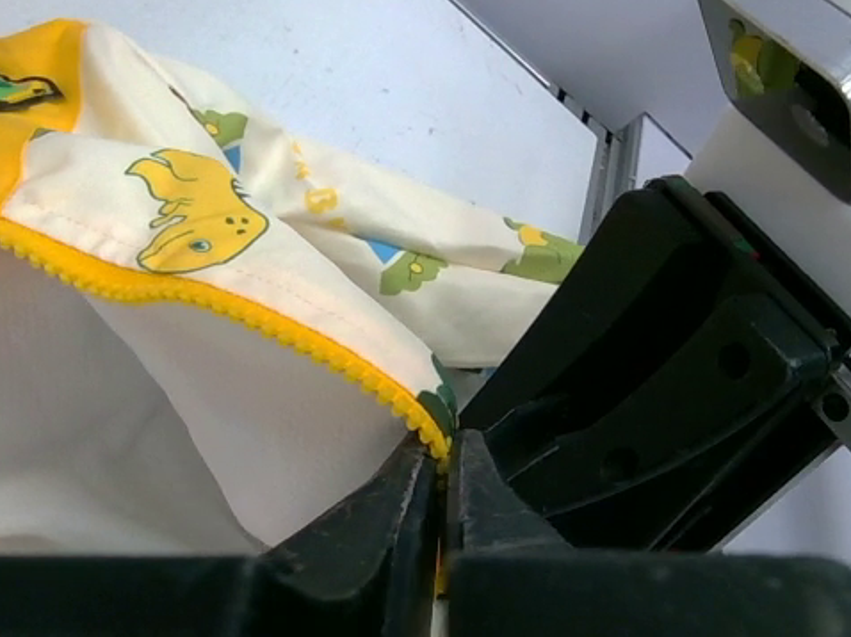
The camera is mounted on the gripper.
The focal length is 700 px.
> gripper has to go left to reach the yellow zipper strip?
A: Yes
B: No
A
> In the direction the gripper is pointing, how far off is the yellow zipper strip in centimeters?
1.9 centimetres
